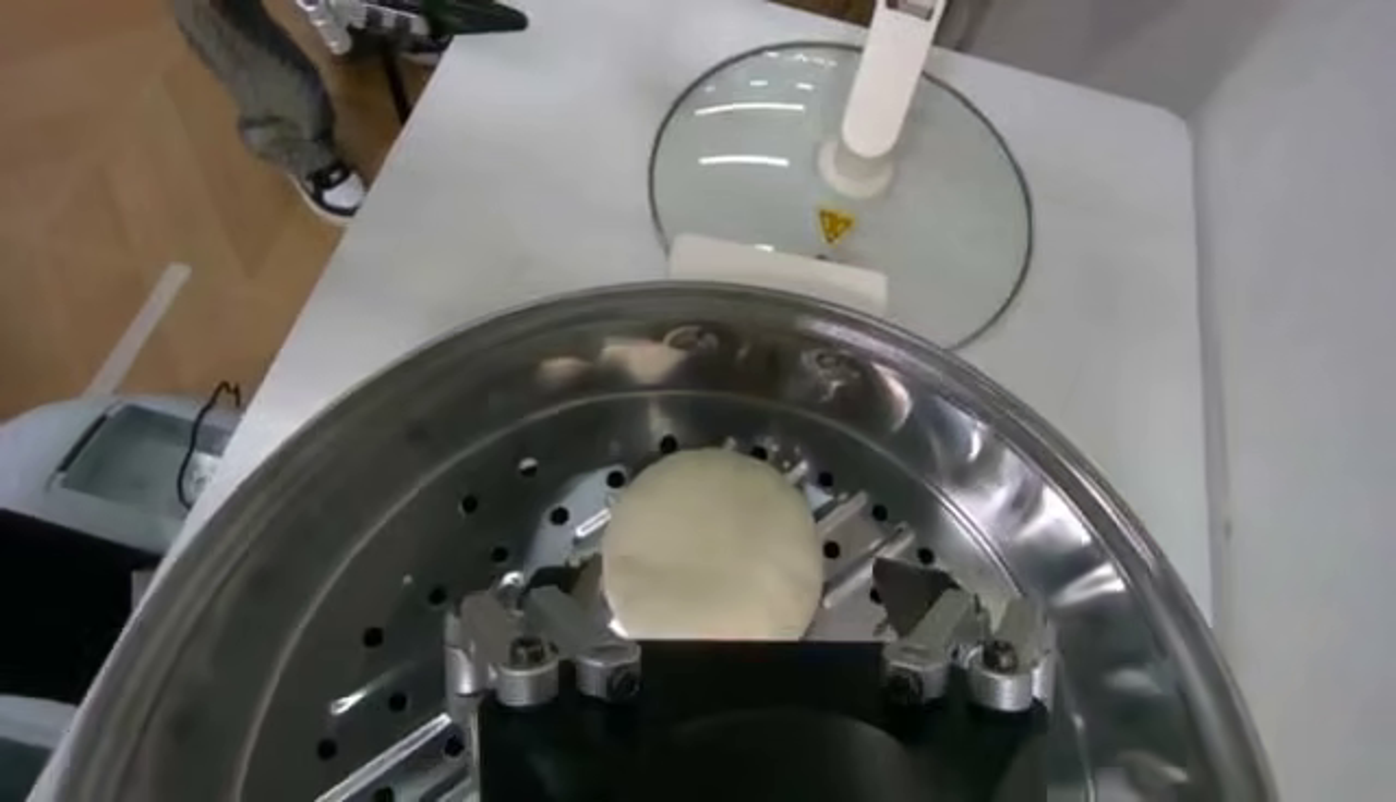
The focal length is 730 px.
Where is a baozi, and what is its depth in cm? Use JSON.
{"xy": [709, 550], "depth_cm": 22.9}
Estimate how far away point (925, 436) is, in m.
0.253
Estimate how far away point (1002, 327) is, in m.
0.506
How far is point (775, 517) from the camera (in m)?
0.237
